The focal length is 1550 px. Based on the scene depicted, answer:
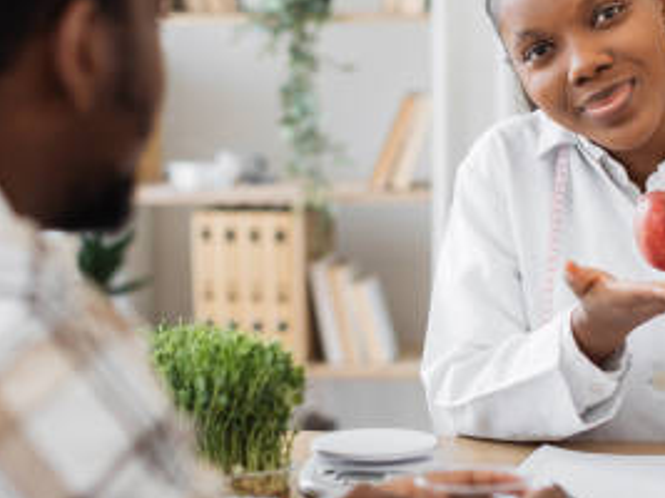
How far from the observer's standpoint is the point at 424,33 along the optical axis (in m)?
4.51

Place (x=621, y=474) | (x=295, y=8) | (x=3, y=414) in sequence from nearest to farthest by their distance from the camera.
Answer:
1. (x=3, y=414)
2. (x=621, y=474)
3. (x=295, y=8)

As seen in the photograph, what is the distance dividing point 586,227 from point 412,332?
2.51 meters

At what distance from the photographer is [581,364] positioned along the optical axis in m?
1.79

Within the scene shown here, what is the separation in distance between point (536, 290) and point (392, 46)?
249 centimetres

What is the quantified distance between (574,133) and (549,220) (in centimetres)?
13

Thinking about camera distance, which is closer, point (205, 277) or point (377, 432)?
point (377, 432)

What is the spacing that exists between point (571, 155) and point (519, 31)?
228 millimetres

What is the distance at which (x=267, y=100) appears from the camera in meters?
4.60

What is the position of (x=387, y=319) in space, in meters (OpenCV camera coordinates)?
(0.15, 0.19, 4.24)

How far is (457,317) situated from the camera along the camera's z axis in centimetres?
205

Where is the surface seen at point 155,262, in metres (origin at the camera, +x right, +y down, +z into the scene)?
(-0.54, 0.04, 4.78)

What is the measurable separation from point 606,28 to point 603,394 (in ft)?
1.60

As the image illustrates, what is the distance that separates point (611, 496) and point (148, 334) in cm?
53

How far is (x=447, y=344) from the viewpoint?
2036mm

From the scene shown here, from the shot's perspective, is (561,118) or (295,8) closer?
(561,118)

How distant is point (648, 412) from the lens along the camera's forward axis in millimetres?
2034

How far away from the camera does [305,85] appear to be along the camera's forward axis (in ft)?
13.7

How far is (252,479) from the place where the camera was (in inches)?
62.1

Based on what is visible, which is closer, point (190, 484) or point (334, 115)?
point (190, 484)

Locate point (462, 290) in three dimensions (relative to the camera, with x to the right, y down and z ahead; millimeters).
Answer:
(173, 55, 2061)

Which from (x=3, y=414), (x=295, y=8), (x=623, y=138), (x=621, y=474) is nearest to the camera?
(x=3, y=414)

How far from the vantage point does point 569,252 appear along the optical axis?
83.0 inches
